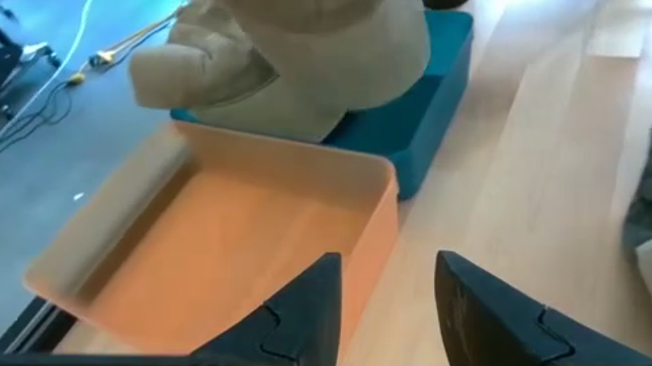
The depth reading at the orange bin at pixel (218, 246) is 38.7 cm.
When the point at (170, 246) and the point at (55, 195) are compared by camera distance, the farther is the point at (55, 195).
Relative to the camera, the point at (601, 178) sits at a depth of 32.2 cm.
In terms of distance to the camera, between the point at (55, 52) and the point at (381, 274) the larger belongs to the point at (55, 52).
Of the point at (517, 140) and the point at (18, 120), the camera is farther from the point at (18, 120).
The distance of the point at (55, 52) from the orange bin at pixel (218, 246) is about 343.5 cm.
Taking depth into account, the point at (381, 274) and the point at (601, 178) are 18.5 cm apart.
